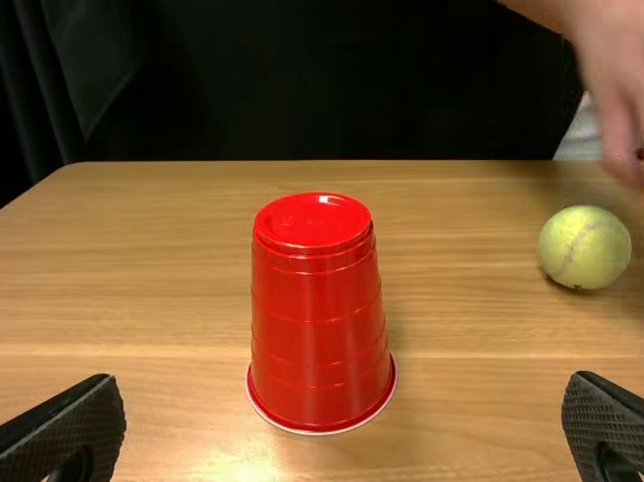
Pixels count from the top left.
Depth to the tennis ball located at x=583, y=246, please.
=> 337 millimetres.
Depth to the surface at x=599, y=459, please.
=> 70 millimetres.
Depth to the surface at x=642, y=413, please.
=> 66 millimetres.
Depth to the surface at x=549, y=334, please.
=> 322 millimetres.
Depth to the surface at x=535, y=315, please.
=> 339 millimetres.
